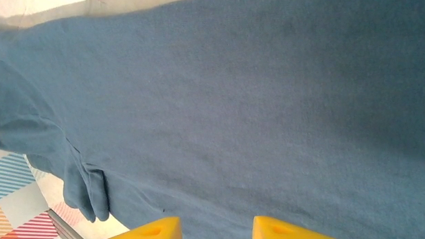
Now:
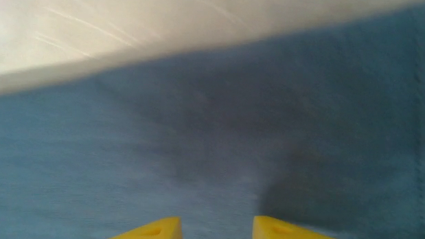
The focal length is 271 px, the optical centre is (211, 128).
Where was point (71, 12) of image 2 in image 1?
out of view
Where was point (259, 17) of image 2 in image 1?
out of view
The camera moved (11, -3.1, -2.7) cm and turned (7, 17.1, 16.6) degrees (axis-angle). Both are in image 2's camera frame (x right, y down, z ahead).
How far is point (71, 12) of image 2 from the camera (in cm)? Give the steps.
Match in image 1: out of view, so can't triangulate
Depth ≈ 9.0 cm
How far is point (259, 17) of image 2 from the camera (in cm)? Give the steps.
Match in image 1: out of view, so can't triangulate
Depth ≈ 7.5 cm
